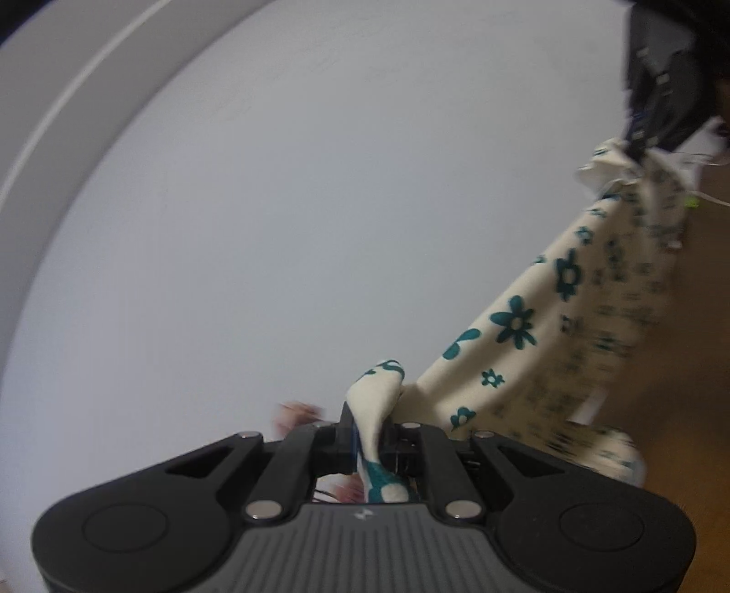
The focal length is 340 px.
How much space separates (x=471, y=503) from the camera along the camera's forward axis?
6.2cm

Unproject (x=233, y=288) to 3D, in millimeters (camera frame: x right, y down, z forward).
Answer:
(-329, -105, 802)

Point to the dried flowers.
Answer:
(297, 413)

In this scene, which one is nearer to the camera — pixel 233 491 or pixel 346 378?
pixel 233 491

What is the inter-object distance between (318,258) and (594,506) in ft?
2.545

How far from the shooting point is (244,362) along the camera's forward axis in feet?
2.571

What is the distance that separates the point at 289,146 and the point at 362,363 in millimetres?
617

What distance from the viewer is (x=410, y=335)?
748mm

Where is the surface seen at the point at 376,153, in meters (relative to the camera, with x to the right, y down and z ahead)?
(0.029, -0.453, 0.793)

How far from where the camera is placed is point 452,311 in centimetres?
74.2

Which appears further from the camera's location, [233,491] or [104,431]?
[104,431]

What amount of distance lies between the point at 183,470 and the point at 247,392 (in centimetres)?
75.1

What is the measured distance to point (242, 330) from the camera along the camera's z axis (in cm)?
79.0

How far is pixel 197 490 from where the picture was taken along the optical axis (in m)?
0.062

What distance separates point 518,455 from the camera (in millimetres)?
83

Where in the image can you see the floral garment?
(515, 329)

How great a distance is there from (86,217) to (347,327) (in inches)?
43.91

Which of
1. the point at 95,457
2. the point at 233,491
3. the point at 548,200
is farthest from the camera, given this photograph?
the point at 95,457

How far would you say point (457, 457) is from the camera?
8.4 centimetres
